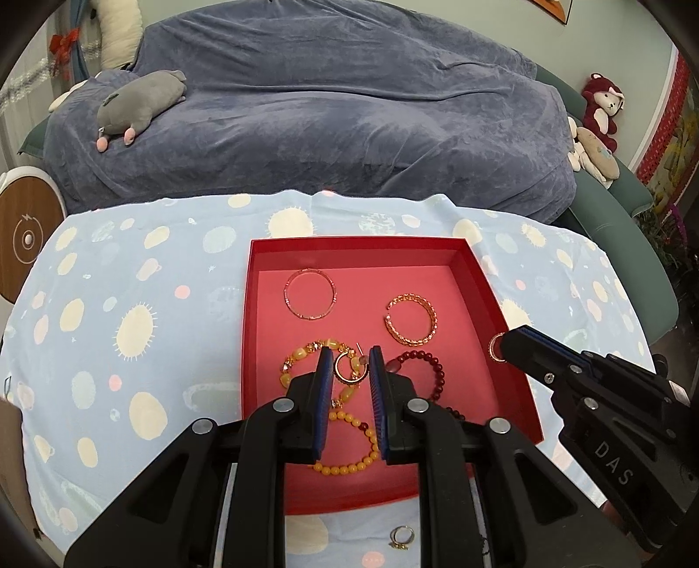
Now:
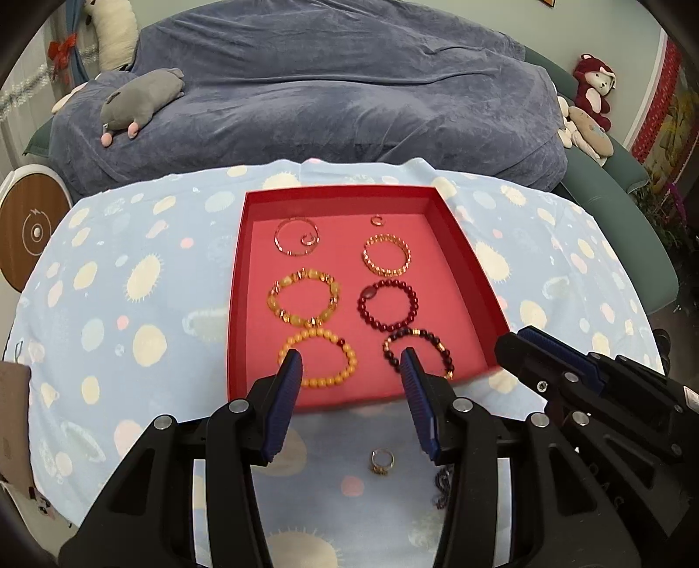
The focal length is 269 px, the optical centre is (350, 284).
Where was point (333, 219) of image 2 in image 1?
[351, 272]
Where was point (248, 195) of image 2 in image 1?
[254, 242]
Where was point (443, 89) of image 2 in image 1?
[454, 106]
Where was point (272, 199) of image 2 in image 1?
[281, 249]
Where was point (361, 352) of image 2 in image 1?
hidden
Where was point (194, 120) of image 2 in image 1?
[194, 129]
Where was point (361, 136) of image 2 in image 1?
[371, 156]
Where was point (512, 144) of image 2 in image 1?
[523, 168]
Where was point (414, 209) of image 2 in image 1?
[439, 260]
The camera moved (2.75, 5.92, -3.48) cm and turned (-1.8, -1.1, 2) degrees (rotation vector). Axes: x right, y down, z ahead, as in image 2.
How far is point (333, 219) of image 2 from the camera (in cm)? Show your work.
Same point in image 1: (351, 272)
Lens distortion: small
With the camera's turn undone = (351, 272) rotated by (1.8, 1.1, -2) degrees = (356, 263)
Disparity in y = 263 - 219 = 44 px
Pixels from centre = 263 - 284 = -21 px
Depth = (focal length * move down - pixels from centre * move ahead) / disparity = (269 * 5.92 - (-21) * (-3.48)) / 44 = (1592.48 - 73.08) / 44 = 1519.4 / 44 = 34.5 cm
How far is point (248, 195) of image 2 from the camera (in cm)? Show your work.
Same point in image 1: (254, 242)
Lens distortion: too large to triangulate
Estimated depth ≈ 28.6 cm
